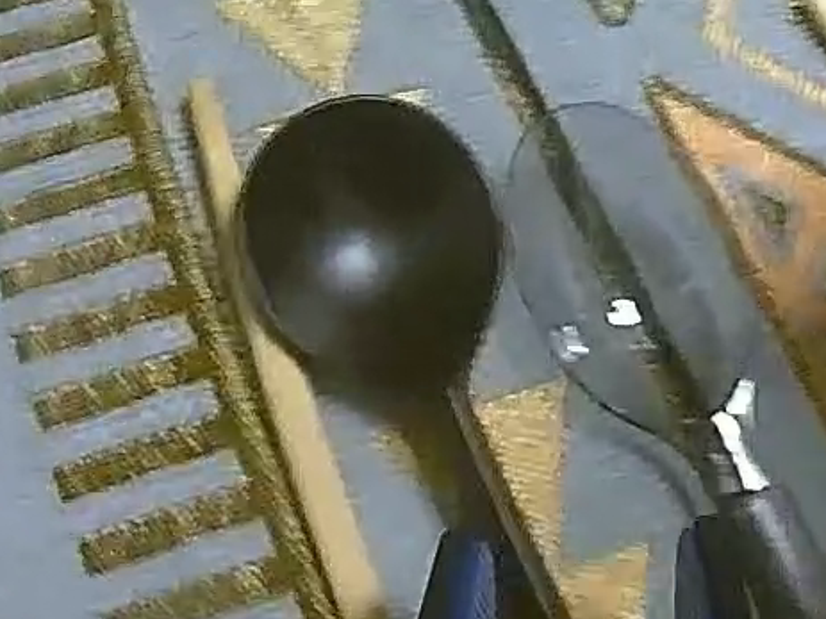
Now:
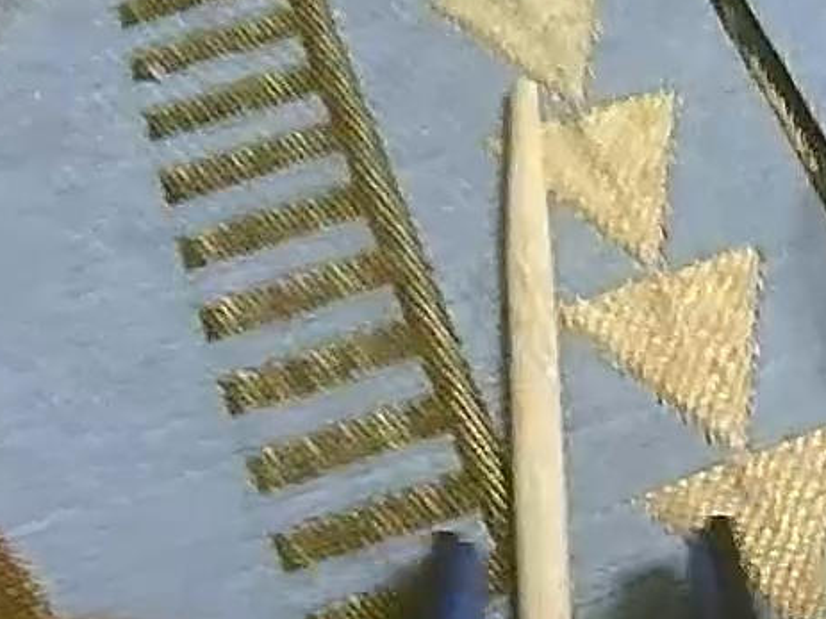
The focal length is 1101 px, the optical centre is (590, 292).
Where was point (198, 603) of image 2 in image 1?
out of view
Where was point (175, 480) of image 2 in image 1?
out of view
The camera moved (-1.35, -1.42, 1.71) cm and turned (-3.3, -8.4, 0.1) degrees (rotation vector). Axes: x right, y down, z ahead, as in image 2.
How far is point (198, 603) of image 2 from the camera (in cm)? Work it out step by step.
Same point in image 1: out of view, so can't triangulate
Depth by eye ≈ 12.7 cm
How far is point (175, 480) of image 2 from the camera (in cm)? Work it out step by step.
Same point in image 1: out of view, so can't triangulate
Depth by eye ≈ 13.2 cm
